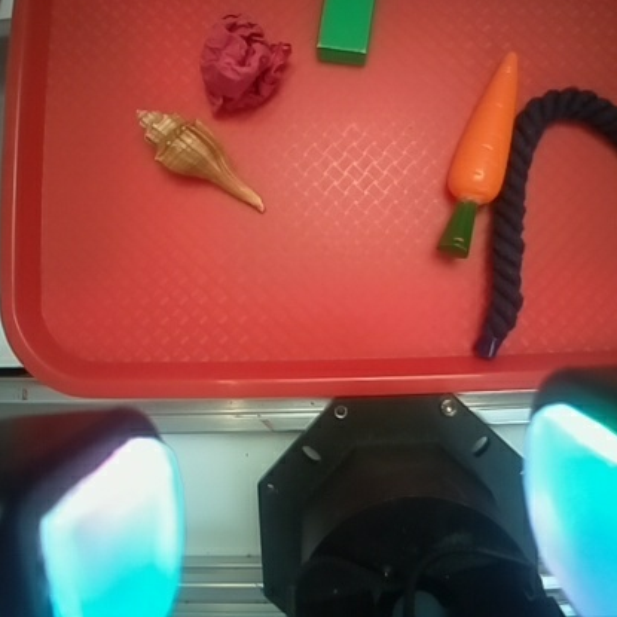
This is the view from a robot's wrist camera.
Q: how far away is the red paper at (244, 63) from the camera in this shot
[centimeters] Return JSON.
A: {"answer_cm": 26.3}
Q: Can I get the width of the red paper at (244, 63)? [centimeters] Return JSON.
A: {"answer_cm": 4.4}
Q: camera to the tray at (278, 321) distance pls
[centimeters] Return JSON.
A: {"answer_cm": 27.9}
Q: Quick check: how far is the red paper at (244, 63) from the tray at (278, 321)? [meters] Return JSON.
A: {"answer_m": 0.143}
